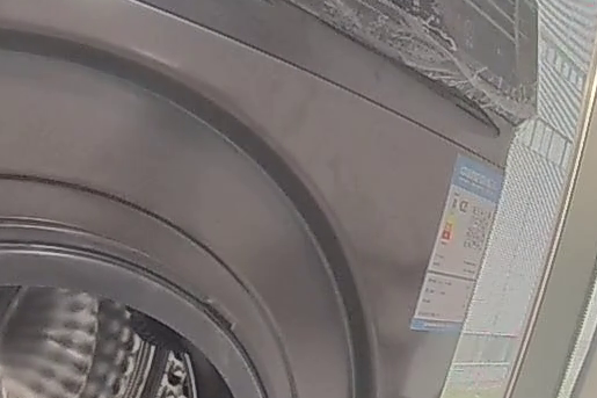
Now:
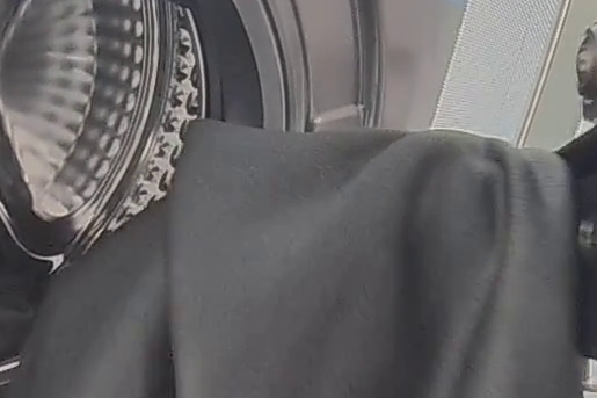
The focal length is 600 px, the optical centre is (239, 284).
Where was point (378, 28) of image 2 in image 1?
[371, 375]
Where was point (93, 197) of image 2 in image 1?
out of view
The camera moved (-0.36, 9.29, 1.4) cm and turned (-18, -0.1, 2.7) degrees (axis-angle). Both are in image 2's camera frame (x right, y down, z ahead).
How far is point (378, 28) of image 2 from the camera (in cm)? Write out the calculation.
In image 1: (371, 375)
Lens distortion: too large to triangulate
Depth by eye ~ 34.0 cm
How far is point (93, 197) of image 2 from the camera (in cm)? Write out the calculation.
In image 1: out of view, so can't triangulate
Depth by eye ~ 63.7 cm
